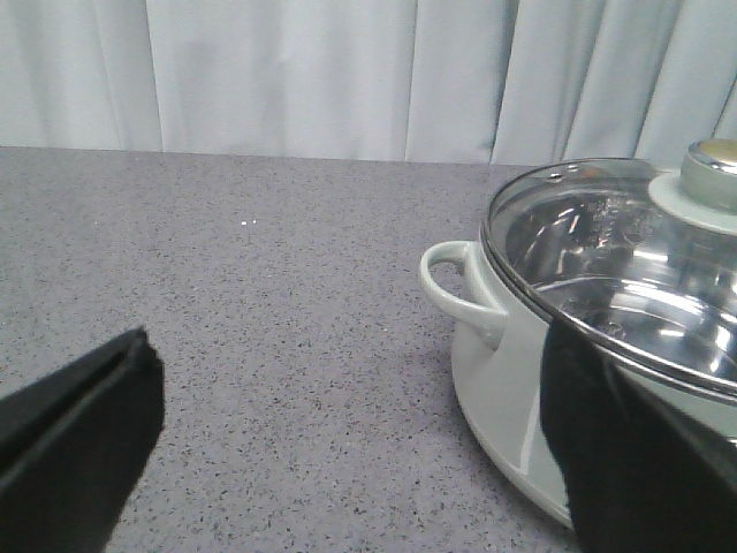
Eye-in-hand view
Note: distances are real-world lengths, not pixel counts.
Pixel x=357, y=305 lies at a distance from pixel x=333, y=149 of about 33.4 cm.
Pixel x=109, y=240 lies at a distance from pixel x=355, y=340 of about 28.7 cm.
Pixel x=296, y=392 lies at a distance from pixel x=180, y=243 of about 24.1 cm.
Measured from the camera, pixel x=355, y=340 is 45.4 cm away.
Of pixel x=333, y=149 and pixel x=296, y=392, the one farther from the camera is pixel x=333, y=149.
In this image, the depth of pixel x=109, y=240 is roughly 57.0 cm.
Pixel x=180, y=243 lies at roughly 56.9 cm from the camera.
